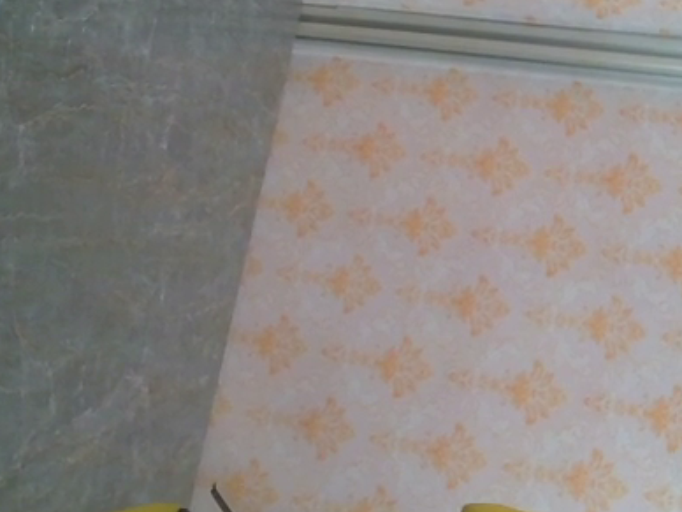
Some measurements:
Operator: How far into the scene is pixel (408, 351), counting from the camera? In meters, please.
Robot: 0.666
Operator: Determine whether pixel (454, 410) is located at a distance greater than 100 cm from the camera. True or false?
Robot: false
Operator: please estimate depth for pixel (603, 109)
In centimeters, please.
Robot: 69.5
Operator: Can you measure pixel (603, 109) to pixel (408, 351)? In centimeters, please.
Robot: 30.6
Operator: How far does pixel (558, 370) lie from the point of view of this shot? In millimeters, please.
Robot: 645
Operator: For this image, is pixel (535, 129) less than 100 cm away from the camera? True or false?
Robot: true
